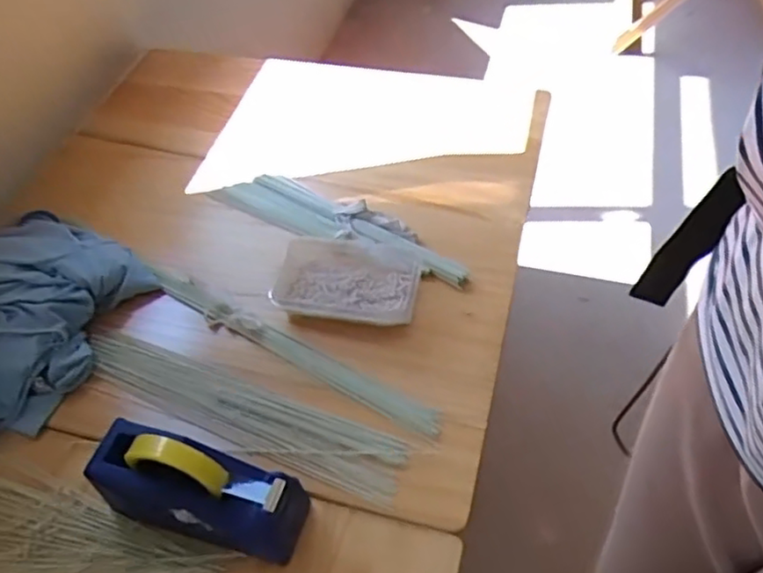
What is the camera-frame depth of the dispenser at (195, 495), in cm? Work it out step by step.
Edges: (92, 455), (303, 526)
Real size across the line of sight ≈ 22.0 cm
Apparent size = sqrt((303 - 92)^2 + (526 - 455)^2) = 223 px
Focal length ≈ 650 px
Depth = focal length * real size / apparent size = 650 * 22.0 / 223 = 64.1 cm
